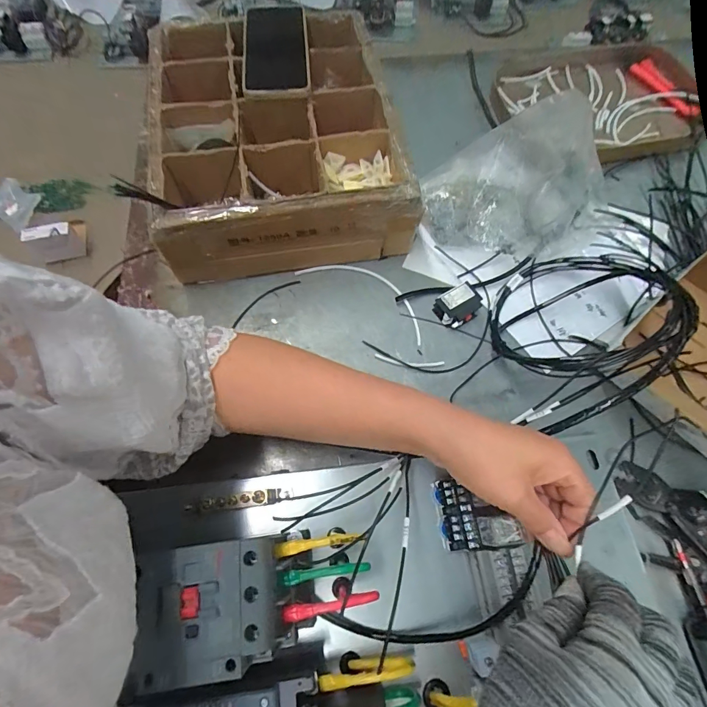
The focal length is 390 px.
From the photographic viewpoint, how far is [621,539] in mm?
366

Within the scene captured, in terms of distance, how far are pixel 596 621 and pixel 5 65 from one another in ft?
8.193

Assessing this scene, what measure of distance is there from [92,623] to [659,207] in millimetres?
707

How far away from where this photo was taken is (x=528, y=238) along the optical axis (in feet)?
1.577

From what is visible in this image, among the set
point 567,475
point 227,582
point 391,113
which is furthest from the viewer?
point 391,113

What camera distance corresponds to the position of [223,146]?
0.429 m

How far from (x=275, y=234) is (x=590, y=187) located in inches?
13.95

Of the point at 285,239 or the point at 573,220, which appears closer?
the point at 285,239

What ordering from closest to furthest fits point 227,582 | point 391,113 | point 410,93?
1. point 227,582
2. point 391,113
3. point 410,93

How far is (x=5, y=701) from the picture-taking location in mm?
133

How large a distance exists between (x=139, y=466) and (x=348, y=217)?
0.310m

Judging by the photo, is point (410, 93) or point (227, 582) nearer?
point (227, 582)

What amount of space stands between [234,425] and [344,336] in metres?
0.173

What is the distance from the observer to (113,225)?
1356mm

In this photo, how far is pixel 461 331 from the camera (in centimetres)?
44.9

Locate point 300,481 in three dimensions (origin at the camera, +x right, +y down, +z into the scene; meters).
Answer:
(-0.052, 0.125, 0.381)

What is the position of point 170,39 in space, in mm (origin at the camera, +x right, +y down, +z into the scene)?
(-238, -408, 507)

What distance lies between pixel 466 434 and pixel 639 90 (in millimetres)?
713

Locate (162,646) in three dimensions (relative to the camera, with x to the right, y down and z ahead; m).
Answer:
(-0.112, 0.172, 0.228)

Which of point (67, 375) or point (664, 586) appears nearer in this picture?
point (67, 375)

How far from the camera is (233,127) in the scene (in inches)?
17.43

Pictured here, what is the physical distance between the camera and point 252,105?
0.454m

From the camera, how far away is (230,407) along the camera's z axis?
0.307m
